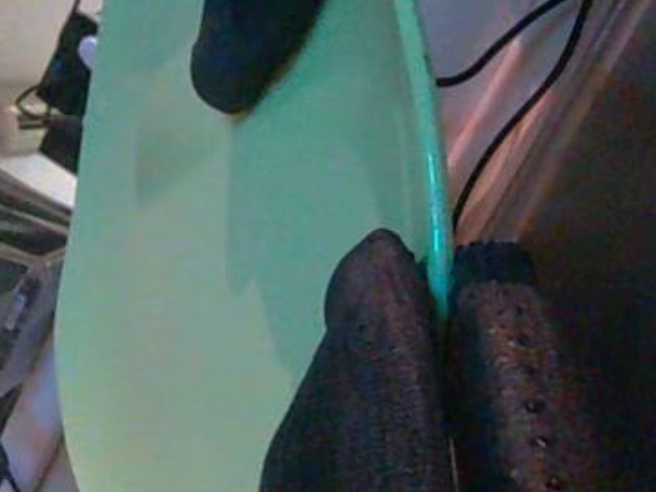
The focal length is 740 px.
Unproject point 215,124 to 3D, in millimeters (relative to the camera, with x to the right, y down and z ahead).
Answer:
(-30, -32, 196)

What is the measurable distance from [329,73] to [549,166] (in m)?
0.31

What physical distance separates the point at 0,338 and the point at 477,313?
1.731 feet

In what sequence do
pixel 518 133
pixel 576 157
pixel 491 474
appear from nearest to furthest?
pixel 491 474 → pixel 576 157 → pixel 518 133

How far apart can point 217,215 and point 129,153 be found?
0.216ft

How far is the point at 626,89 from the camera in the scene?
411mm

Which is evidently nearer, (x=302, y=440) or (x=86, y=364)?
(x=302, y=440)

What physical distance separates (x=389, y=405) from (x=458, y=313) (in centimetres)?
1.9

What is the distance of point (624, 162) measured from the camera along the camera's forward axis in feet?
1.35

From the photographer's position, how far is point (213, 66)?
18.1 centimetres

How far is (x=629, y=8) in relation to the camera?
412 millimetres

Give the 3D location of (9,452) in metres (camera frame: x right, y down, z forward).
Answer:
(-0.254, 0.166, 0.605)

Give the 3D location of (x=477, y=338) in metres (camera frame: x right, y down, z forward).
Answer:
(0.015, 0.009, 0.074)

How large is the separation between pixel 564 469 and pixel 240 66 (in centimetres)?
13.7

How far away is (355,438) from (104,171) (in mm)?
222

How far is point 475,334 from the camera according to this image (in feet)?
0.24

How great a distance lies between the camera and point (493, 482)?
0.06 m

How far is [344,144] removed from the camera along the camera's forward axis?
14.1 centimetres

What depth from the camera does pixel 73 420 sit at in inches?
10.45

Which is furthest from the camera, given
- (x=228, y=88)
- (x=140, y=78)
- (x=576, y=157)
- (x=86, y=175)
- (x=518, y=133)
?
(x=518, y=133)

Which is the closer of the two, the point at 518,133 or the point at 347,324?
the point at 347,324

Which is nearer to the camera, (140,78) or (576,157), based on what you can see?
(140,78)

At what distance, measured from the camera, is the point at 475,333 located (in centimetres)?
7.5
